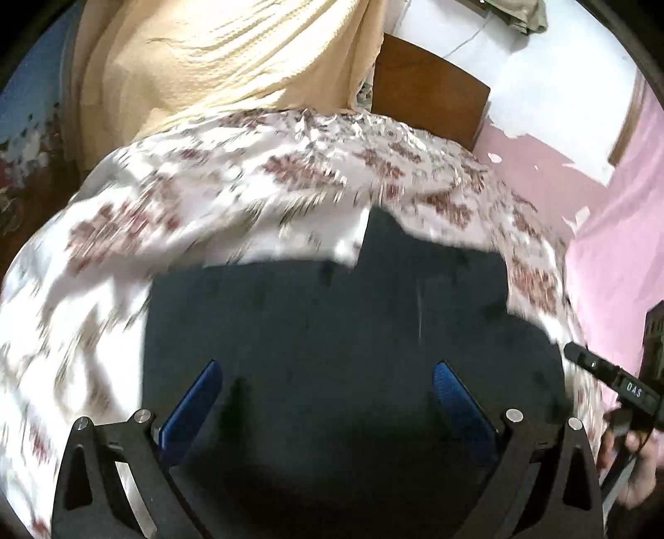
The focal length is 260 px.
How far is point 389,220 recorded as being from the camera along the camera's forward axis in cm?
27.6

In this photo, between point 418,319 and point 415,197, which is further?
point 415,197

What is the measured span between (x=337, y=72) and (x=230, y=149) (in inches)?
34.37

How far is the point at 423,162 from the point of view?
0.79 metres

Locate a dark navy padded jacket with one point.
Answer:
[340,332]

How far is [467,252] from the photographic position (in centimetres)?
30.0

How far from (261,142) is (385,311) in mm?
399

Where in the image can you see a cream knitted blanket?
[224, 62]

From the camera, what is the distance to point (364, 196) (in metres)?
0.39

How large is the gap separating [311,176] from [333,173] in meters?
0.05

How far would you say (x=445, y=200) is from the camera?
0.55 m

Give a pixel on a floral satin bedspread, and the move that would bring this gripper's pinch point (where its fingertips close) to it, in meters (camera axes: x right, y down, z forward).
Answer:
(233, 199), offset (-0.119, -0.147, 0.162)

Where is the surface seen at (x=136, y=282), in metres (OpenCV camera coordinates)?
(-0.186, -0.006, 0.198)

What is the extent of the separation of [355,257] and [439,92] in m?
1.33

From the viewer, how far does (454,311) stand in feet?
0.83

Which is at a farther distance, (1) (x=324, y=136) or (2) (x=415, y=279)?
(1) (x=324, y=136)

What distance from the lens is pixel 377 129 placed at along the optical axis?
891 millimetres

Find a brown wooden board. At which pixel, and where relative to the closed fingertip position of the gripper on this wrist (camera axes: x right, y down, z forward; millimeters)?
(428, 100), offset (533, -1041, 880)

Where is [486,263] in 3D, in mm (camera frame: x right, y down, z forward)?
(200, -32, 278)

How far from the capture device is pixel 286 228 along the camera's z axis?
1.020ft

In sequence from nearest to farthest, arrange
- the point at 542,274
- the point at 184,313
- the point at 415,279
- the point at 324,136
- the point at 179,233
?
the point at 184,313 → the point at 179,233 → the point at 415,279 → the point at 542,274 → the point at 324,136
